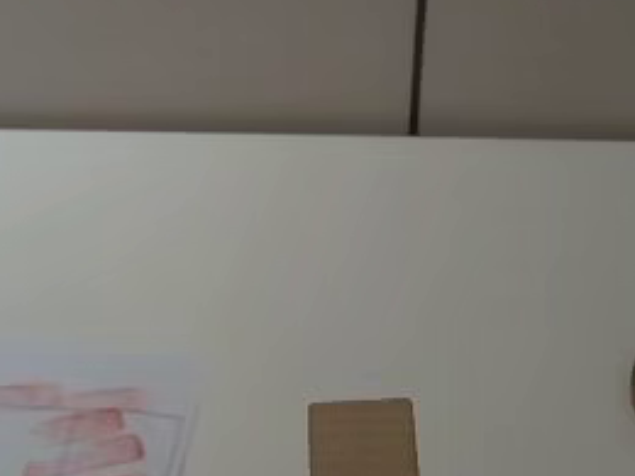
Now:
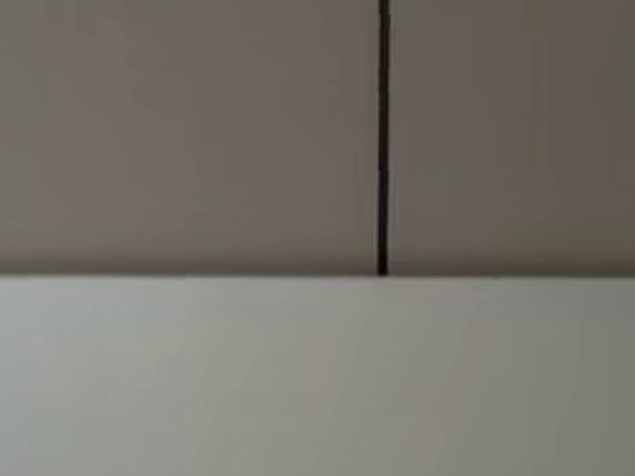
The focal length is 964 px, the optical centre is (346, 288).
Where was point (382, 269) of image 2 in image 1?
[413, 129]
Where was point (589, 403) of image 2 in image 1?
[608, 257]
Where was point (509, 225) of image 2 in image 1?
[538, 89]
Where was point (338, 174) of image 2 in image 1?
[379, 36]
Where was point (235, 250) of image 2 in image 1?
[277, 108]
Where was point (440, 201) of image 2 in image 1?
[475, 64]
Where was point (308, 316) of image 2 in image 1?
[347, 172]
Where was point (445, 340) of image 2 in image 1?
[475, 197]
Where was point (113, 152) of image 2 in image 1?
[163, 11]
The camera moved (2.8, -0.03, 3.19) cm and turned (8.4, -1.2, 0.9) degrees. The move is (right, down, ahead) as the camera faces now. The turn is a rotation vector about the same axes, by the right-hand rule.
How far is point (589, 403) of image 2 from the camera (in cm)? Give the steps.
Same point in image 1: (608, 257)
Lens distortion: small
With the camera's turn undone = (608, 257) rotated by (-8.4, 1.2, -0.9) degrees = (632, 395)
Disparity in x = 632 - 589 = 43 px
Pixels from centre = 632 - 346 = 286 px
Depth = (focal length * move right - pixels from centre * move ahead) / disparity = (964 * 2.8 - 286 * 3.19) / 43 = (2699.2 - 912.34) / 43 = 1786.86 / 43 = 41.6 cm
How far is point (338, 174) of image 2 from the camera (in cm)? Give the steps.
Same point in image 1: (379, 36)
Lens distortion: small
With the camera's turn undone = (379, 36) rotated by (-8.4, 1.2, -0.9) degrees = (395, 182)
Disparity in x = 395 - 338 = 57 px
Pixels from centre = 395 - 346 = 49 px
Depth = (focal length * move right - pixels from centre * move ahead) / disparity = (964 * 2.8 - 49 * 3.19) / 57 = (2699.2 - 156.31) / 57 = 2542.89 / 57 = 44.6 cm
